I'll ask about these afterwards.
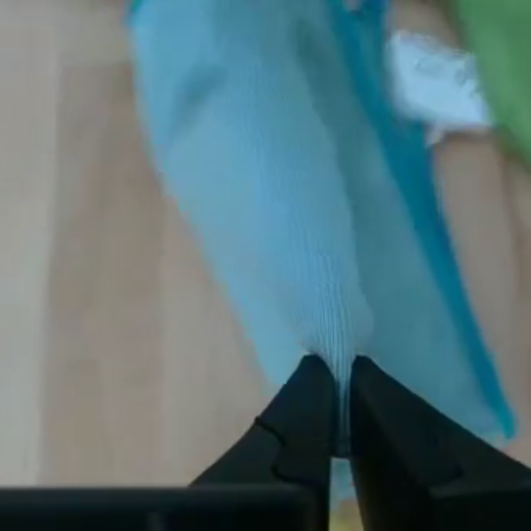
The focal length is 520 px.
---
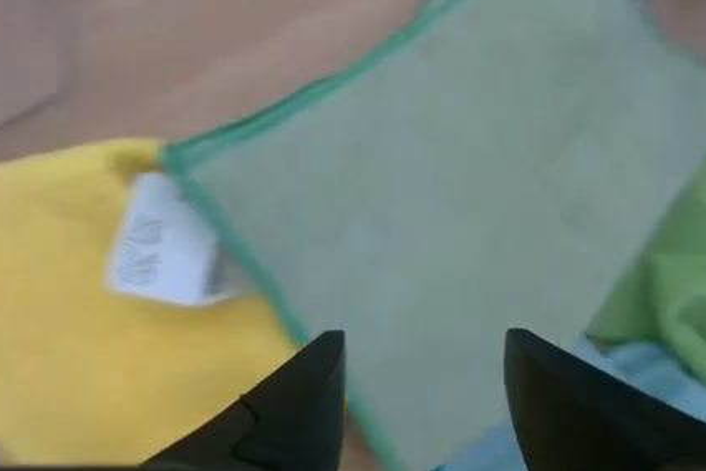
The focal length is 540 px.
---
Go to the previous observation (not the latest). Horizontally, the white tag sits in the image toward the right.
